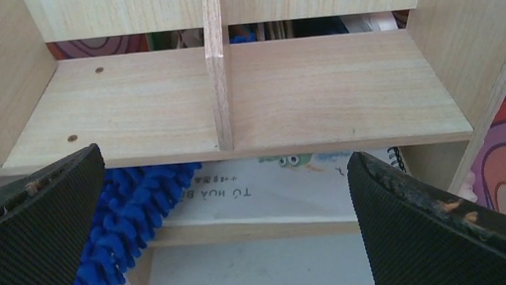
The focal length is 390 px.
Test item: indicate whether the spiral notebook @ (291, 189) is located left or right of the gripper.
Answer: Right.
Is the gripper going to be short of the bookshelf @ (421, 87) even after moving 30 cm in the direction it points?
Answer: No.
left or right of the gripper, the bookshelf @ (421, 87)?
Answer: Right.
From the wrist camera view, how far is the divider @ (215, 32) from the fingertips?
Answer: 11.8 cm.
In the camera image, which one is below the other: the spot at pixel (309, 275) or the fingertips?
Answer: The spot at pixel (309, 275).
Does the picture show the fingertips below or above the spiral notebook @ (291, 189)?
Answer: Above.
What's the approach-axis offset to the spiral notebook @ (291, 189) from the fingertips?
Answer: 11.4 cm.
